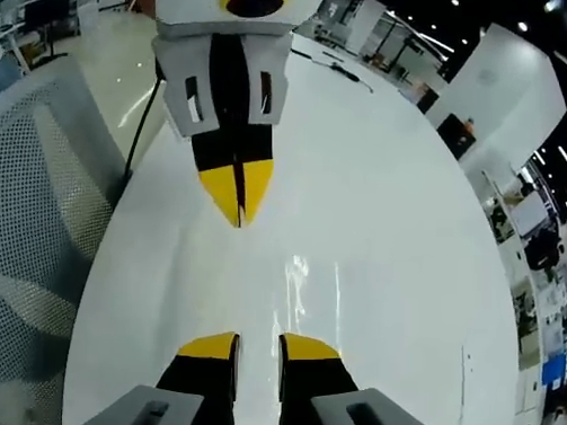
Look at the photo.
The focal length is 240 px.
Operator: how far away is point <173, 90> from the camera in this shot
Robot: 0.110 metres.
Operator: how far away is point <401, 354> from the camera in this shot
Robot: 0.251 metres.
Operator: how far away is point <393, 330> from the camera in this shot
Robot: 0.267 metres.
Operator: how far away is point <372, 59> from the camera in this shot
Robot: 4.617 metres.
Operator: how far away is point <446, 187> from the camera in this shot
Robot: 0.672 metres.
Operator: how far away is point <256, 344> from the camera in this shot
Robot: 0.195 metres.
